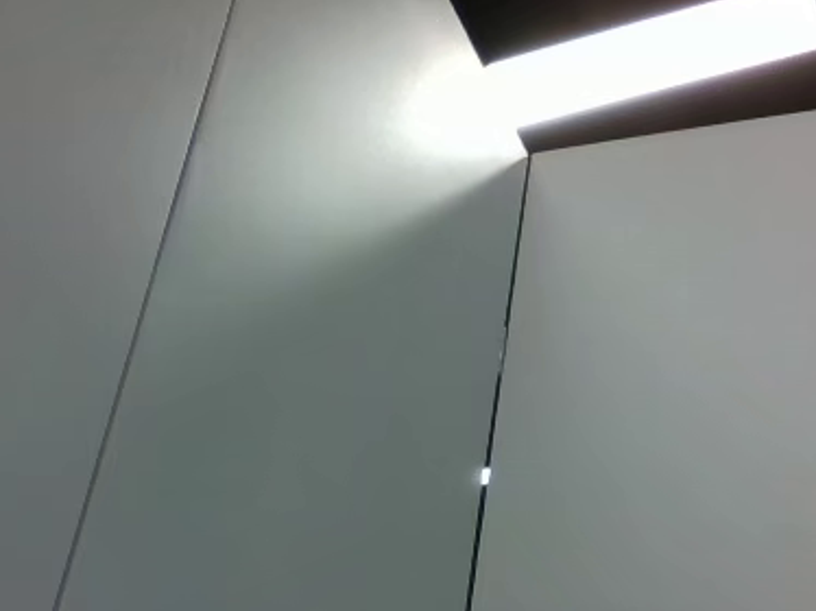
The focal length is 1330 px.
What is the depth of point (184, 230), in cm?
68.6
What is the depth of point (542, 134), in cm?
299.5
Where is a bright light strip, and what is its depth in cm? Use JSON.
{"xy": [773, 22], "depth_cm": 272.6}
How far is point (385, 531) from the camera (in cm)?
86.4
